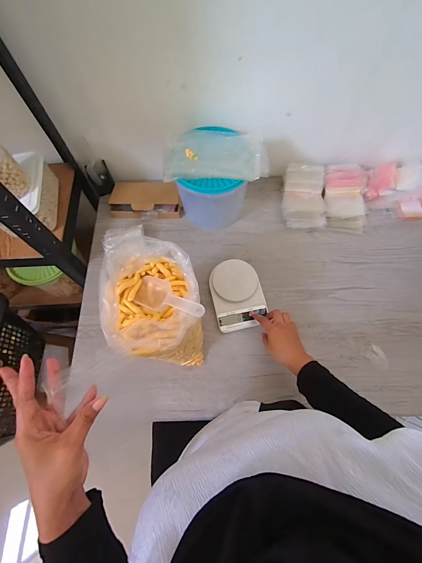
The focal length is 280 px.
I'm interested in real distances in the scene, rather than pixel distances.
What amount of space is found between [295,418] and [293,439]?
29mm

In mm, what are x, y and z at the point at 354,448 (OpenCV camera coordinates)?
(133, 154, 259)

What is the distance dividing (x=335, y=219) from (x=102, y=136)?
690 mm

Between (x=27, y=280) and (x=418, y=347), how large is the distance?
1.10 metres

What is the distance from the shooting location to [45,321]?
4.377 ft

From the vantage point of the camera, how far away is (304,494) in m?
0.22

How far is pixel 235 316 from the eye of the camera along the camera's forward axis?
0.71 meters

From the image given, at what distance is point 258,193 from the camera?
2.943ft

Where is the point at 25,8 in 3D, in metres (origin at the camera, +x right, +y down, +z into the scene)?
(-0.340, -0.498, 0.510)

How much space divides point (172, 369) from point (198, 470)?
403 mm

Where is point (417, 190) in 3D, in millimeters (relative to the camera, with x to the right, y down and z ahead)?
(594, -262, 804)

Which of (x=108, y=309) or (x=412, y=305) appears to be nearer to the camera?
(x=108, y=309)

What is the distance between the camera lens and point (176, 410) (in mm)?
647

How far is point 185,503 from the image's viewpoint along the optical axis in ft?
0.83

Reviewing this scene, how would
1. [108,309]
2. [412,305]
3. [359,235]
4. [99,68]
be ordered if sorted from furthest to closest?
[359,235] → [412,305] → [99,68] → [108,309]

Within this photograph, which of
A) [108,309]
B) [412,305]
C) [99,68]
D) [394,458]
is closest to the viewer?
[394,458]

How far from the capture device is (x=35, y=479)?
0.29 metres

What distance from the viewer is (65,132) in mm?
720

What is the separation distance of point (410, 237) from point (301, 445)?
30.34 inches

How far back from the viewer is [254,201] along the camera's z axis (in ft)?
2.91

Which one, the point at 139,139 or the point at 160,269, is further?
the point at 139,139

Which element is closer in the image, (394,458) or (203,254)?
(394,458)

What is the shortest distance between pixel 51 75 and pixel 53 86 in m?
0.02
